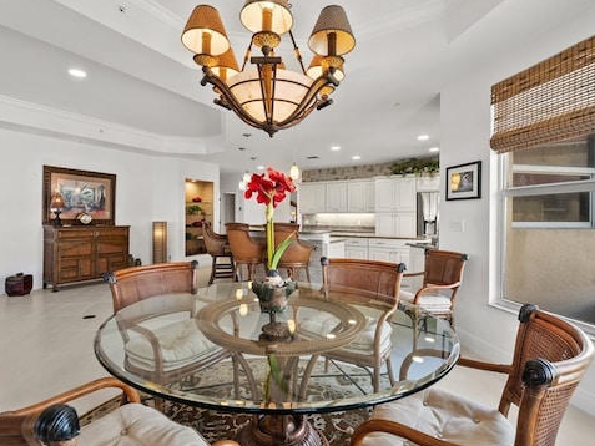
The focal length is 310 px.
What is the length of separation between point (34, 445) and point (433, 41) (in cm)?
307

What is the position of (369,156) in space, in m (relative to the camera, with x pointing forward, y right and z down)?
(6.91, 1.60, -1.49)

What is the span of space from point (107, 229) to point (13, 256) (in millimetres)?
1381

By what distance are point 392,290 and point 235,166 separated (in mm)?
7078

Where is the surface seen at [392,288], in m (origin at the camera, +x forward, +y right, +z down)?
(2.28, 0.69, 0.47)

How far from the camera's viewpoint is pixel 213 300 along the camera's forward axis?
85.8 inches

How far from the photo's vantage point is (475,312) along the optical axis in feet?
9.70

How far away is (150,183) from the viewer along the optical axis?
22.8 feet

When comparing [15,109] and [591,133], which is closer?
[591,133]

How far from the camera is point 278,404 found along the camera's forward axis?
102cm

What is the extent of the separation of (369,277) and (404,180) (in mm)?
5146

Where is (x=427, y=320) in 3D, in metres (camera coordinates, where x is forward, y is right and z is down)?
(1.83, 0.75, 0.57)

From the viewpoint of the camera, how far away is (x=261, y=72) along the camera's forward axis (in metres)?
1.68

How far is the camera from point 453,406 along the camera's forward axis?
1.31m

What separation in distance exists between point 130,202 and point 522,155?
6745mm

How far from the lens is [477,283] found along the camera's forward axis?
2.94 meters

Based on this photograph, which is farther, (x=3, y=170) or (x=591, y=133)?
(x=3, y=170)

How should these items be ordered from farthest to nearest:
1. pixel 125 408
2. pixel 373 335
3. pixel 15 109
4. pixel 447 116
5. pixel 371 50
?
pixel 15 109 > pixel 447 116 > pixel 371 50 > pixel 373 335 > pixel 125 408

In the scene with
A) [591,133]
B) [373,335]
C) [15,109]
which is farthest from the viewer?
[15,109]

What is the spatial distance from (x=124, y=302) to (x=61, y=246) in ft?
13.6

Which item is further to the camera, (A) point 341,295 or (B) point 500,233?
(B) point 500,233

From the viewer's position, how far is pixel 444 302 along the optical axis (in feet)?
9.48

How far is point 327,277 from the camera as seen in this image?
248cm
